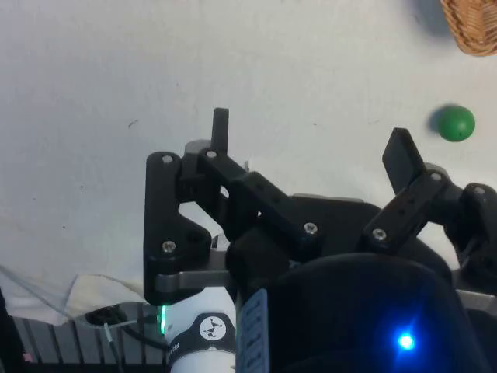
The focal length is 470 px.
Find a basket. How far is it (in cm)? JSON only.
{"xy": [473, 26], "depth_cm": 47.0}
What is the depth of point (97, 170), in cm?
62.7
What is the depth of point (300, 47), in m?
0.525
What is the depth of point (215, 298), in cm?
68.9
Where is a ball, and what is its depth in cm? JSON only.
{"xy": [453, 123], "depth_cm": 56.4}
